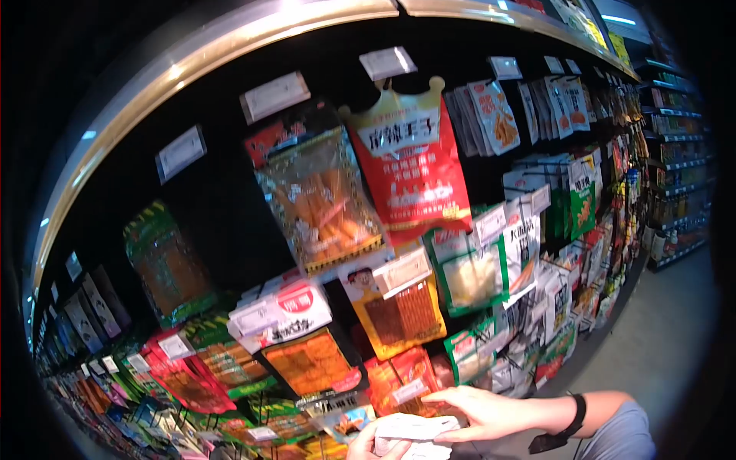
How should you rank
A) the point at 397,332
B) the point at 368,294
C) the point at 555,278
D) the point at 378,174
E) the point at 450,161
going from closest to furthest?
the point at 450,161 < the point at 378,174 < the point at 368,294 < the point at 397,332 < the point at 555,278

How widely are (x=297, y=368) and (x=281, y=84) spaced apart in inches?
18.73

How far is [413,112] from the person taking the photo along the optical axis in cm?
31.0

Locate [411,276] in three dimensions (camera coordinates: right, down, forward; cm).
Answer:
(5.7, 6.1, 32.7)

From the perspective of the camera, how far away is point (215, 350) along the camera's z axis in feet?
1.257

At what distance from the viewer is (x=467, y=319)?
1.808ft

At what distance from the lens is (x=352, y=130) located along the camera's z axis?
349 mm

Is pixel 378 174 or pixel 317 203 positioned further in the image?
pixel 378 174

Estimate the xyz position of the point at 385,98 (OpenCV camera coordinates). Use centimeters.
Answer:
(2.3, -20.2, 31.3)

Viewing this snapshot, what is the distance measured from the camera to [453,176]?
1.076 ft

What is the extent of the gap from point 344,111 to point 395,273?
261 mm

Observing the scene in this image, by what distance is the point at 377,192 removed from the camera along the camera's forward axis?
1.231 feet

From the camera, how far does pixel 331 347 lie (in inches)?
15.86

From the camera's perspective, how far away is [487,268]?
1.522 feet

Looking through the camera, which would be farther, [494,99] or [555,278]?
[555,278]

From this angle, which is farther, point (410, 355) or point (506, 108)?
point (410, 355)

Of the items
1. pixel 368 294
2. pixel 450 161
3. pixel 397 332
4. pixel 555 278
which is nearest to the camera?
pixel 450 161

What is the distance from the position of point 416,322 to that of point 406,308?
0.053m

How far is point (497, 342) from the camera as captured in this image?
0.448 meters

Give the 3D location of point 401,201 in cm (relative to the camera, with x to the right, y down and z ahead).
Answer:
(4.7, -5.0, 36.3)

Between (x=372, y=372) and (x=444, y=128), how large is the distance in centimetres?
57.5

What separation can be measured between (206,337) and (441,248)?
1.731ft

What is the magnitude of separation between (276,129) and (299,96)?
3.06 inches
